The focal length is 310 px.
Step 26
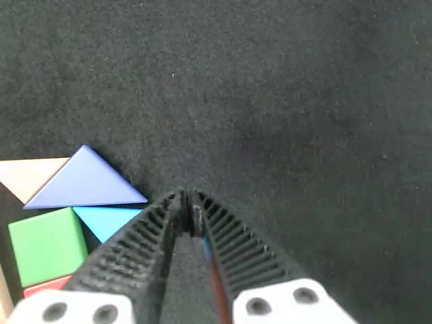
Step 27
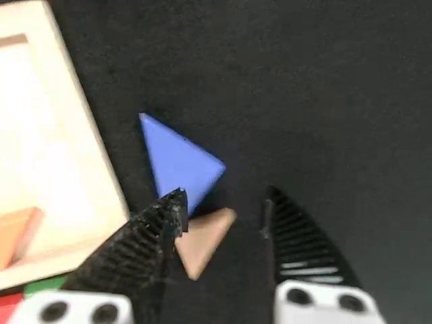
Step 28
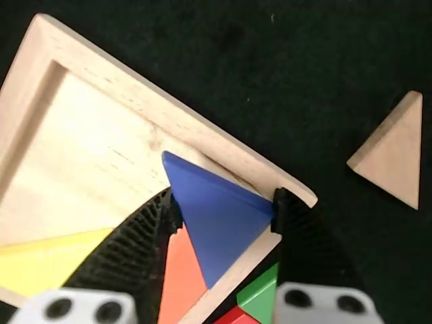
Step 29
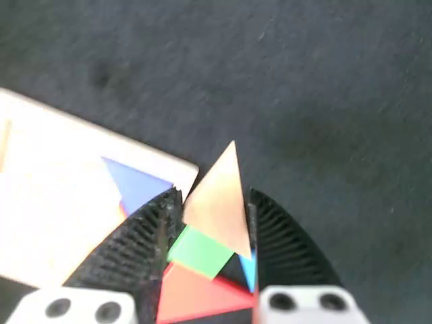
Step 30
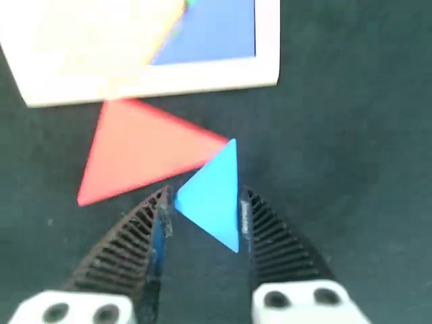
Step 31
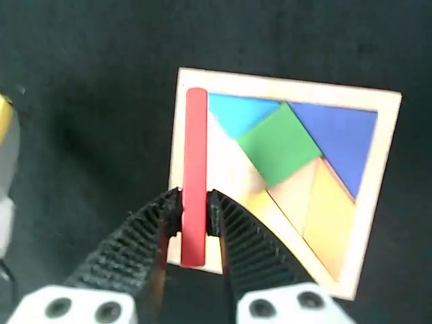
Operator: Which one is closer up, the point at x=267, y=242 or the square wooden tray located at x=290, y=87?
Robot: The point at x=267, y=242.
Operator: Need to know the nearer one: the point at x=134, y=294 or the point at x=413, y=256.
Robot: The point at x=134, y=294.
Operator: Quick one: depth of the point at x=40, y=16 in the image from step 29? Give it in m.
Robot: 0.165 metres.
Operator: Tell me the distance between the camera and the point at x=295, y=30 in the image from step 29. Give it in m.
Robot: 0.170 metres.
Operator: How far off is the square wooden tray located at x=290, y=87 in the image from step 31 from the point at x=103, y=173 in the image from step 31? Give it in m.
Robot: 0.136 metres.
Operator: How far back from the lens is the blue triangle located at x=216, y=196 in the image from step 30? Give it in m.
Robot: 0.154 metres.
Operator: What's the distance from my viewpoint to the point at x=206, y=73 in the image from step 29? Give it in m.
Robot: 0.176 metres.
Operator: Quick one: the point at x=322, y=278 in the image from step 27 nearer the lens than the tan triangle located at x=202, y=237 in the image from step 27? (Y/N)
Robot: Y.
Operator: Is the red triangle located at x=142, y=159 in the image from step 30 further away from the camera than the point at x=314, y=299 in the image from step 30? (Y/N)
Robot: Y.
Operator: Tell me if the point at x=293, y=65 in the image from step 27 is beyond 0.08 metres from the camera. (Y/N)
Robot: Y.
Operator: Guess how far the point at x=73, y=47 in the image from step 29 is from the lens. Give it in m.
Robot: 0.170 metres.
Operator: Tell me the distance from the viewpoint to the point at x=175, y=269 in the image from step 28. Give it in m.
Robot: 0.140 metres.
